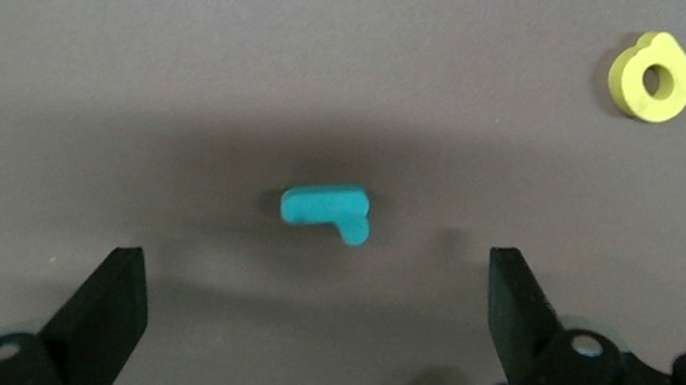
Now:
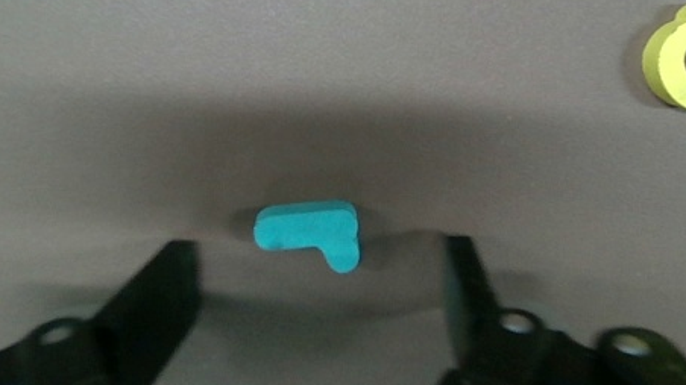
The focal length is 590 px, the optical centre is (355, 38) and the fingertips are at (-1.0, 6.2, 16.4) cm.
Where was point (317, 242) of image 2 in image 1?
[334, 218]
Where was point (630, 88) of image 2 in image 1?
[597, 101]
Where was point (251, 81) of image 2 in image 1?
[283, 81]
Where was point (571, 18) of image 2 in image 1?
[551, 40]
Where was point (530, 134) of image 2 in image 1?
[515, 137]
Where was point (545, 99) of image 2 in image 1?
[528, 107]
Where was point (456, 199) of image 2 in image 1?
[451, 189]
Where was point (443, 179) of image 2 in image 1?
[442, 170]
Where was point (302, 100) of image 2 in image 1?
[325, 99]
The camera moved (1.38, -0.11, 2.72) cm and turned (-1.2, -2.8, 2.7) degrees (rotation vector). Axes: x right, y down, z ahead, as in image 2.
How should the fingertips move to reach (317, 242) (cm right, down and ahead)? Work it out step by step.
In image 1: (334, 218)
Lens distortion: small
With the camera's turn undone = (334, 218) rotated by (1.2, 2.8, -2.7) degrees = (371, 205)
Parallax in x = 371 - 317 = 54 px
Pixels from centre = 371 - 355 = 16 px
Depth = (focal length · move right - pixels from centre · move ahead) / parallax = (590 · 1.38 - 16 · 2.72) / 54 = (814.2 - 43.52) / 54 = 770.68 / 54 = 14.3 cm
Right of the camera = (x - centre x) · depth / focal length = (317 - 355) · 14.3 / 590 = -0.9 cm
Down from the camera = (y - centre y) · depth / focal length = (242 - 38) · 14.3 / 590 = 4.9 cm
Offset = (right, down, depth) - fingertips = (-0.9, 4.9, 14.3) - (-1.0, 6.2, 16.4) = (0.1, -1.3, -2.1) cm
Is that point where the fingertips would close? maybe
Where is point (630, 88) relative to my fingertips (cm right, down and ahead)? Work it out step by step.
In image 1: (597, 101)
Lens distortion: small, but the shift is too small to rely on once the turn is undone
Depth ≈ 15.6 cm
Right of the camera = (x - centre x) · depth / focal length = (630 - 355) · 15.6 / 590 = 7.3 cm
Down from the camera = (y - centre y) · depth / focal length = (88 - 38) · 15.6 / 590 = 1.3 cm
Offset = (right, down, depth) - fingertips = (7.3, 1.3, 15.6) - (-1.0, 6.2, 16.4) = (8.3, -4.9, -0.8) cm
Is that point where the fingertips would close? no
